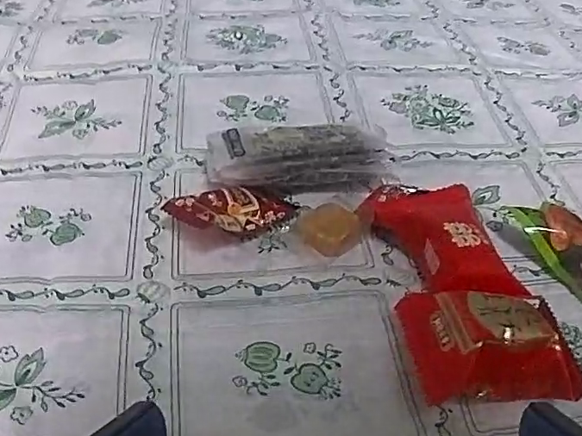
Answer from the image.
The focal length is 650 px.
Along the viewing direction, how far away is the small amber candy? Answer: roughly 276 millimetres
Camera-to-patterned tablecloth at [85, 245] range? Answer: roughly 265 millimetres
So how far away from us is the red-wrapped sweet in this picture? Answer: roughly 266 millimetres
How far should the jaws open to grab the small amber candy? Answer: roughly 28 millimetres
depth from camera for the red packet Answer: roughly 209 millimetres
